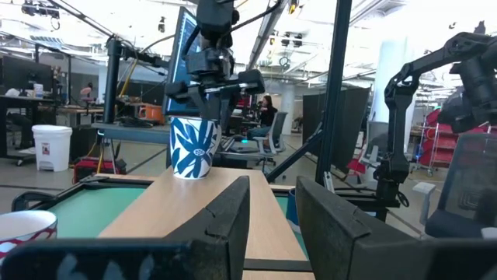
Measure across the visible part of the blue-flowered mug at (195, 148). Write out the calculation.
Actual size ≈ 8.1 cm
Opposite edges: (170, 147), (217, 150)
Size in pixels = √((217 - 170)² + (150 - 147)²) = 47 px
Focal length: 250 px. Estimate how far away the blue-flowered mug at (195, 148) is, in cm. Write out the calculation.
Distance = focal length · actual size / size in pixels = 250 · 8.1 / 47 = 43.1 cm
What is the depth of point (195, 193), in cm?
35.6
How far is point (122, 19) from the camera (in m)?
4.337
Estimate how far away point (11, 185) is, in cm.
237.0
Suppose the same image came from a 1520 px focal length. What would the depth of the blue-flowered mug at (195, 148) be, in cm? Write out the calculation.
Distance = focal length · actual size / size in pixels = 1520 · 8.1 / 47 = 262.0 cm
